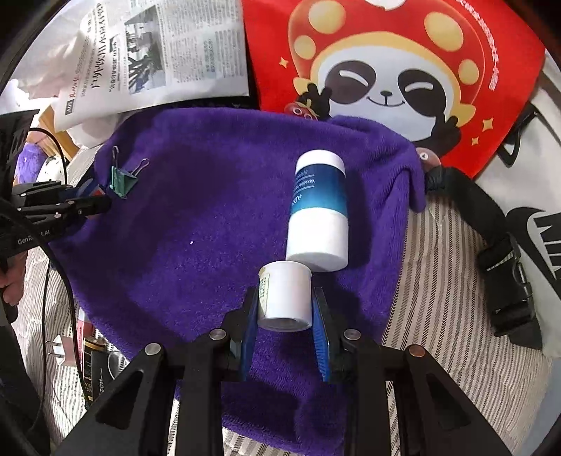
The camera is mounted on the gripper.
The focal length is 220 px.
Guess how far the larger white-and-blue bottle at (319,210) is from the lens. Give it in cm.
11.3 cm
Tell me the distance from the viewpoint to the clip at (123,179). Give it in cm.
16.6 cm
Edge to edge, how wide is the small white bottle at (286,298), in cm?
2.6 cm
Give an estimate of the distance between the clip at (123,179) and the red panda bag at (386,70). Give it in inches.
9.8 in
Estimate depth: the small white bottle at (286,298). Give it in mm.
96 mm
